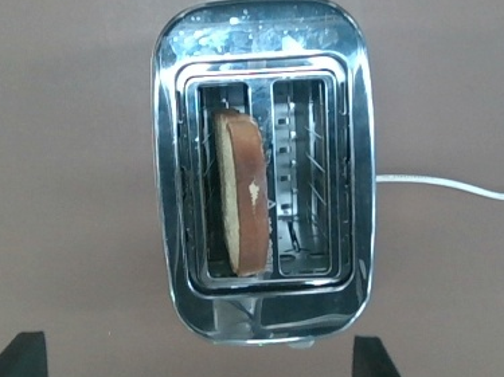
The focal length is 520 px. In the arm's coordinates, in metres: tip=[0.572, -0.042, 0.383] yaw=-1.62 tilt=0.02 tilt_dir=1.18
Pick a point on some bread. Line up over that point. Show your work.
Bread: at (245, 193)
Spot straight below the gripper: (226, 221)
Gap right in the picture ≈ 0.012 m
Gap up in the picture ≈ 0.023 m
Picture right, in the arm's axes = (cos(yaw), sin(yaw)) = (cos(-1.62), sin(-1.62)) = (-0.049, -0.999)
Picture up, in the arm's axes = (-sin(yaw), cos(yaw)) = (0.999, -0.049)
Move = gap right × picture right + gap up × picture up = 0.012 × (-0.049, -0.999) + 0.023 × (0.999, -0.049) = (0.022, -0.013) m
Target = tip + move = (0.572, -0.042) + (0.022, -0.013) = (0.594, -0.055) m
Distance to move = √(0.022² + (-0.013)²) = 0.026 m
Lined up to begin with (within 0.02 m)? 0.026 ≥ 0.02, so no
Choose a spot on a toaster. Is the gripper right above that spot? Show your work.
Toaster: at (264, 172)
Spot straight below the gripper: (226, 221)
Gap right in the picture ≈ 0.023 m
Gap up in the picture ≈ 0.035 m
Picture right, in the arm's axes = (cos(yaw), sin(yaw)) = (cos(-1.62), sin(-1.62)) = (-0.049, -0.999)
Picture up, in the arm's axes = (-sin(yaw), cos(yaw)) = (0.999, -0.049)
Move = gap right × picture right + gap up × picture up = 0.023 × (-0.049, -0.999) + 0.035 × (0.999, -0.049) = (0.034, -0.025) m
Target = tip + move = (0.572, -0.042) + (0.034, -0.025) = (0.606, -0.067) m
Distance to move = √(0.034² + (-0.025)²) = 0.042 m
Lined up (within 0.02 m)? 0.042 ≥ 0.02, so no
